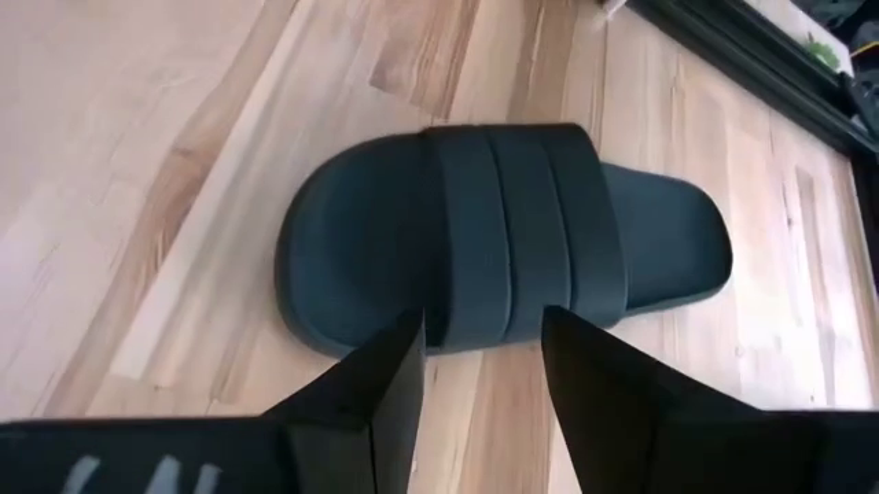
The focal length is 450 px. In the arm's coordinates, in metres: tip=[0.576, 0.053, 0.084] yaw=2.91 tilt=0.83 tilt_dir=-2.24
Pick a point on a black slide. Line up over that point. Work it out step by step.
Black slide: pixel (474, 225)
Where the gripper would land: (381, 363)
Error right in the image ≈ 0.014 m
Error up in the image ≈ 0.043 m
Image right, in the arm's axes = (cos(yaw), sin(yaw)) = (cos(2.91), sin(2.91)) = (-0.973, 0.230)
Image up, in the arm's axes = (-sin(yaw), cos(yaw)) = (-0.230, -0.973)
Move = error right × image right + error up × image up = 0.014 × (-0.973, 0.230) + 0.043 × (-0.230, -0.973) = (-0.024, -0.039) m
New position = tip + move = (0.576, 0.053) + (-0.024, -0.039) = (0.552, 0.014) m
Length of the move = √((-0.024)² + (-0.039)²) = 0.046 m
Lined up before the move (within 0.02 m)? 0.046 ≥ 0.02, so no
